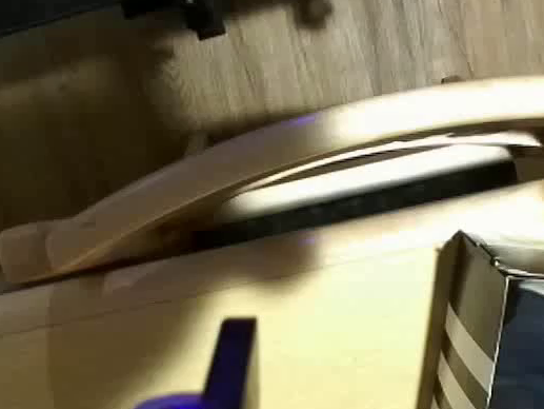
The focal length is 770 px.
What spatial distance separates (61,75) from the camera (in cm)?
134.1

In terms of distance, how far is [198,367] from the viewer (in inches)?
23.19

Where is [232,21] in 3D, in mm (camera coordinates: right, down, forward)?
(-65, -302, 1316)

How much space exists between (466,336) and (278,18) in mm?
903

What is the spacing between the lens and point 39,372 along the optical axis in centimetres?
59.2

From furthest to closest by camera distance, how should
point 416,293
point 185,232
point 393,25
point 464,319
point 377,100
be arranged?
point 393,25, point 185,232, point 416,293, point 464,319, point 377,100

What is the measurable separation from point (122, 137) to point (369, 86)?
43.3 centimetres

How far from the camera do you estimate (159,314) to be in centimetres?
58.2

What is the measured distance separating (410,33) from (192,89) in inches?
15.00

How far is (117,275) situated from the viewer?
588 millimetres

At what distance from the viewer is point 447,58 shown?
131.3 cm

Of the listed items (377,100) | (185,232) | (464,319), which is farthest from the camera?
(185,232)

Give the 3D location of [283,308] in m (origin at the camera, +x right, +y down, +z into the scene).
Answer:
(0.009, 0.079, 0.579)

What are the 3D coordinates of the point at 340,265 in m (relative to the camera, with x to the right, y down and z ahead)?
(0.051, 0.045, 0.572)

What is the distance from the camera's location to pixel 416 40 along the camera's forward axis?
51.51 inches

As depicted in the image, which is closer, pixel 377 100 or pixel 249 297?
pixel 377 100

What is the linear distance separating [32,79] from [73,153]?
0.14 m

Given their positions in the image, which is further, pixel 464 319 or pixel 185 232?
pixel 185 232

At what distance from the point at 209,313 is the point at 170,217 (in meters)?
0.11

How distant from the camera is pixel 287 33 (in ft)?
4.32

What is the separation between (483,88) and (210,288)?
251 mm

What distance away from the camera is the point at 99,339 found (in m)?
0.59

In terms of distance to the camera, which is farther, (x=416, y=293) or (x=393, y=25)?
(x=393, y=25)
